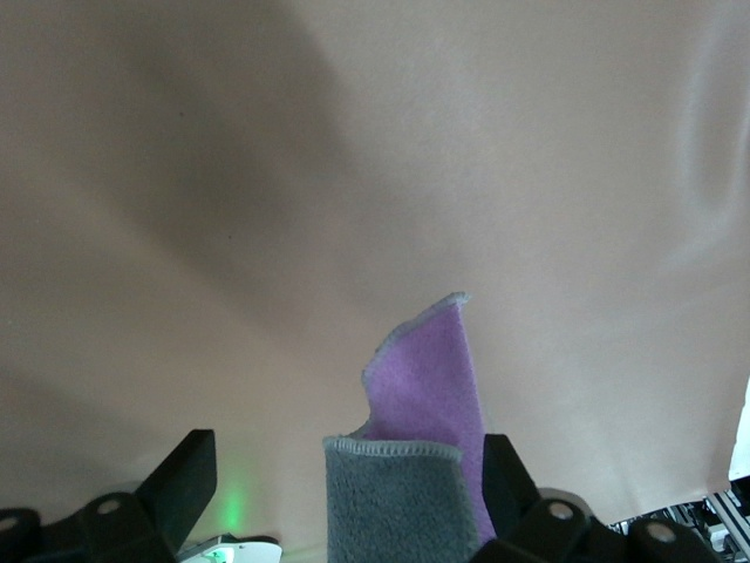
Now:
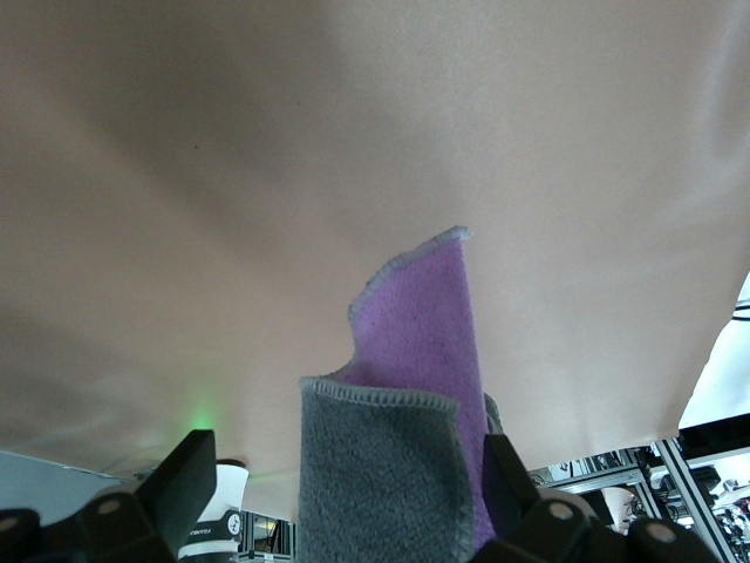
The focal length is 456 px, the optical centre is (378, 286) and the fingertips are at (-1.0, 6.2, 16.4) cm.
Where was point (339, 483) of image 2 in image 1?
[361, 530]
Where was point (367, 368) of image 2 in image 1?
[381, 426]
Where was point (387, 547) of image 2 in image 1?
out of view
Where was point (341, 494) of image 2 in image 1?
[364, 540]
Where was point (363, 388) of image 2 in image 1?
[377, 442]
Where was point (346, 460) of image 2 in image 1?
[366, 508]
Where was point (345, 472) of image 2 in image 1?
[366, 519]
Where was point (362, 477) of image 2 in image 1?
[381, 523]
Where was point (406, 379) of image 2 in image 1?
[414, 432]
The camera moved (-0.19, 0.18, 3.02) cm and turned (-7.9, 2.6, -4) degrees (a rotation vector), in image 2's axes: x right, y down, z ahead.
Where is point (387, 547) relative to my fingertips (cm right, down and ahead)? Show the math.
In image 1: out of view, so can't triangulate
Depth by eye: about 16.2 cm
Right of the camera = (x - centre x) * depth / focal length = (387 - 378) * 16.2 / 456 = 0.3 cm
Down from the camera = (y - centre y) * depth / focal length = (547 - 286) * 16.2 / 456 = 9.3 cm
Offset = (right, down, depth) - fingertips = (0.3, 9.3, 16.2) - (-1.0, 6.2, 16.4) = (1.3, 3.1, -0.2) cm
Between the fingers? no
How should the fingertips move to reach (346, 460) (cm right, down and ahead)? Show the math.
In image 1: (366, 508)
Lens distortion: too large to triangulate
Depth by eye: about 17.7 cm
Right of the camera = (x - centre x) * depth / focal length = (346 - 378) * 17.7 / 456 = -1.2 cm
Down from the camera = (y - centre y) * depth / focal length = (460 - 286) * 17.7 / 456 = 6.8 cm
Offset = (right, down, depth) - fingertips = (-1.2, 6.8, 17.7) - (-1.0, 6.2, 16.4) = (-0.2, 0.6, 1.3) cm
Between the fingers? maybe
